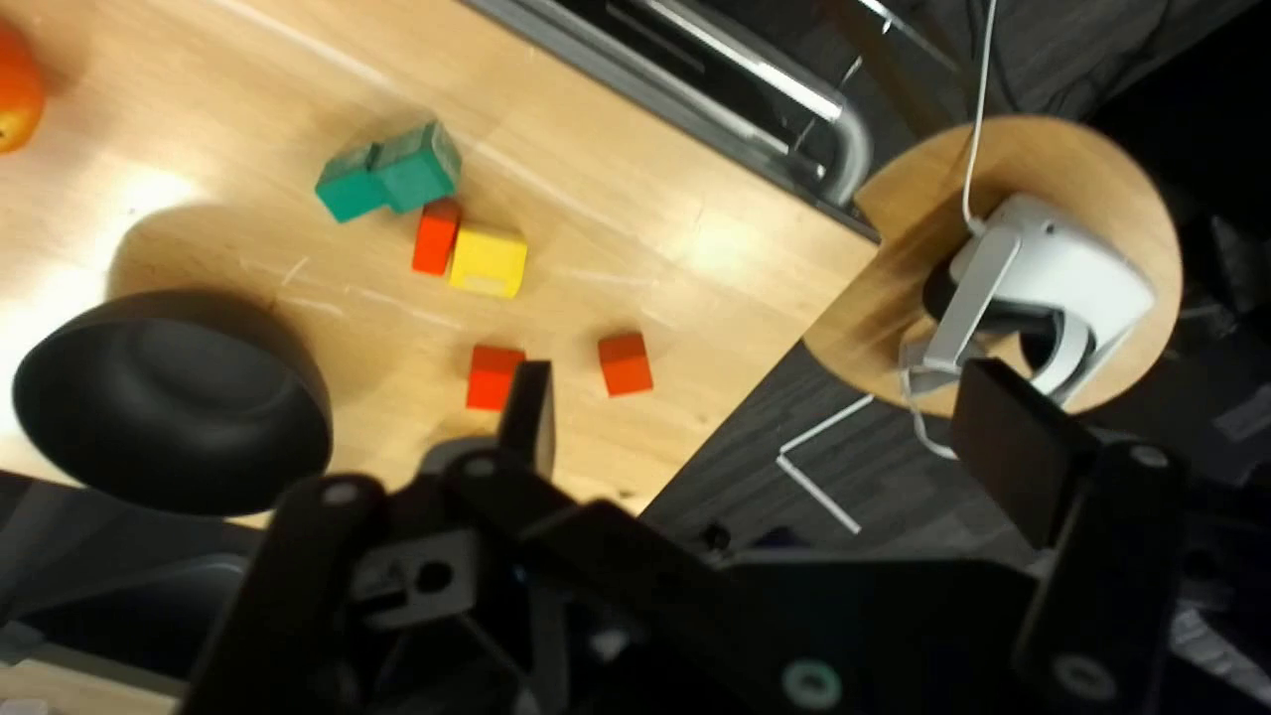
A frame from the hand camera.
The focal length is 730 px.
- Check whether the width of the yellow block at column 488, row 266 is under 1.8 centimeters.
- No
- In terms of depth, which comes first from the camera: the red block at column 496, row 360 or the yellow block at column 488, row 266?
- The yellow block
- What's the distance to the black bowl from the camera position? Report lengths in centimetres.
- Roughly 49.7 centimeters
